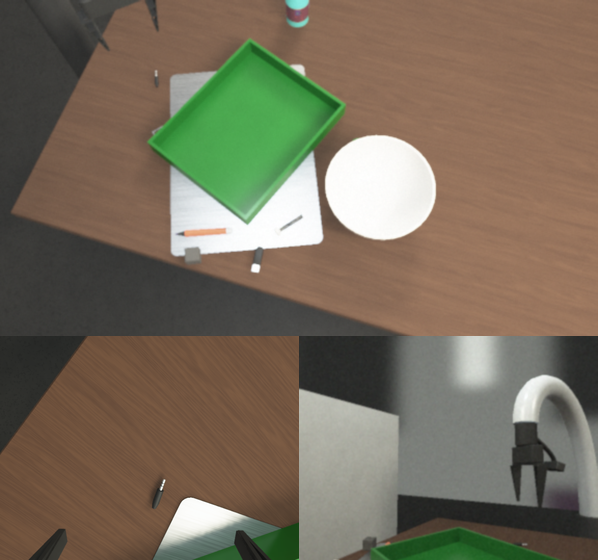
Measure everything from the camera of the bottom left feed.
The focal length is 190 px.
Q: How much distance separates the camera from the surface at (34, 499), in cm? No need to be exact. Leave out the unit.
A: 23
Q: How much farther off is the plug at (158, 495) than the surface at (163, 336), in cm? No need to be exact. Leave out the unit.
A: 4
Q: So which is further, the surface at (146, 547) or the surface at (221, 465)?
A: surface at (146, 547)
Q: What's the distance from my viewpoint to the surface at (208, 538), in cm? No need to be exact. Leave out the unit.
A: 24
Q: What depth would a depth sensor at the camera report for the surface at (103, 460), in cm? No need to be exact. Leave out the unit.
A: 21
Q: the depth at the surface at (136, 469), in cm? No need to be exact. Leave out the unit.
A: 21
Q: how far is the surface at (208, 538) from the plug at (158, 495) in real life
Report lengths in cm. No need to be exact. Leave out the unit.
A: 9
